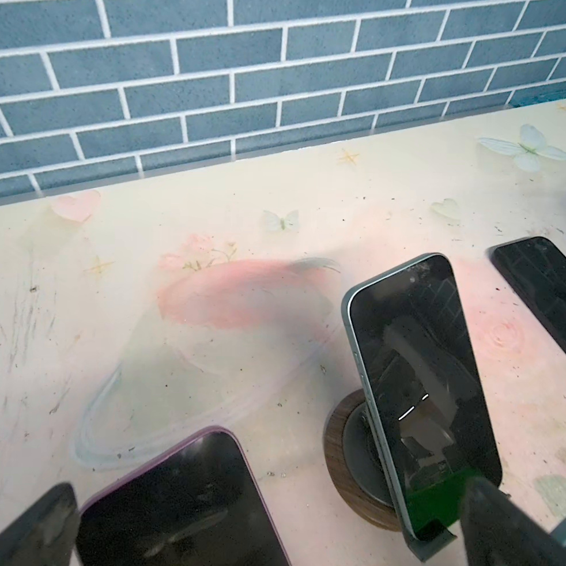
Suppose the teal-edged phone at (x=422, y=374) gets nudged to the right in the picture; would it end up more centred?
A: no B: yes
A

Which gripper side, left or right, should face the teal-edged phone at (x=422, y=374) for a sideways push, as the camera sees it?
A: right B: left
A

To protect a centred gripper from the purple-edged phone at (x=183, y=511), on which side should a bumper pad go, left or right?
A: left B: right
A

